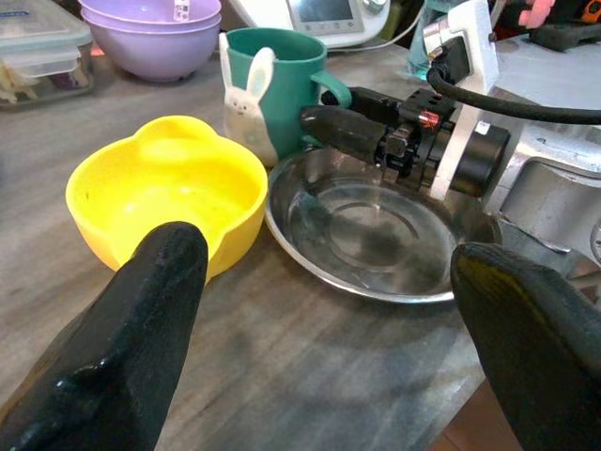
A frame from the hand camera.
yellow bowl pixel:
(169, 193)
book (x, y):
not in this picture
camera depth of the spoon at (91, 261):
no spoon in view
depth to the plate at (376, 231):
287 millimeters
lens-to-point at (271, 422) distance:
184 millimeters
